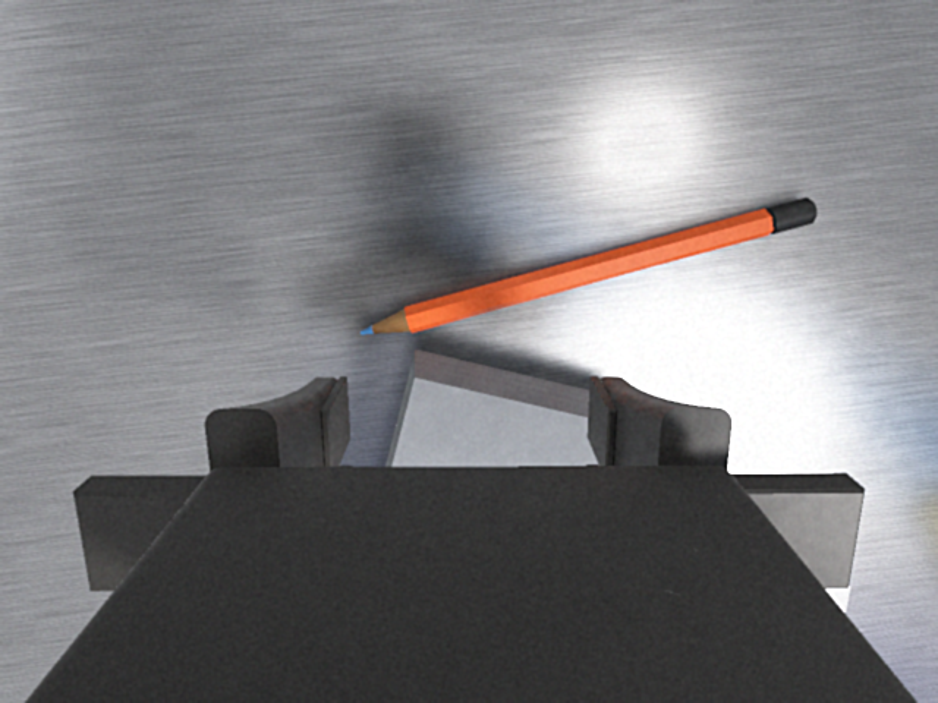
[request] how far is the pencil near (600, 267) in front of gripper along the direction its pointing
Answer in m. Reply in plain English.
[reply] The pencil near (600, 267) lies ahead of the gripper tips, along the gripper axis, by 0.037 m.
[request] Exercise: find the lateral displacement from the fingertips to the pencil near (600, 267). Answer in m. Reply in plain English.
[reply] The left-right offset of the pencil near (600, 267) with respect to the end effector is 0.034 m to the right.
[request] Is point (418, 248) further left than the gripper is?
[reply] Yes
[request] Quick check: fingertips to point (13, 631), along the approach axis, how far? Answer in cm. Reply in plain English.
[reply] Point (13, 631) lies ahead of the gripper tips, along the gripper axis, by 3.3 cm.
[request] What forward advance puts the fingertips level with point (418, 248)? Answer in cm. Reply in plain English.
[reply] The approach depth from the fingertips to point (418, 248) is about 4.0 cm.
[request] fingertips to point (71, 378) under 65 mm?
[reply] No
